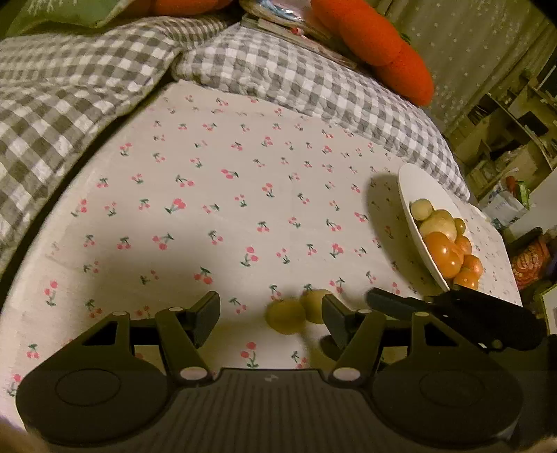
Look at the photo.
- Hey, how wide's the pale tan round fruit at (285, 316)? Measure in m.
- 0.028 metres
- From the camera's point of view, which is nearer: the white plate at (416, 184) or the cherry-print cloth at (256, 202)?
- the cherry-print cloth
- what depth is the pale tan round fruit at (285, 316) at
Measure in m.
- 0.169 metres
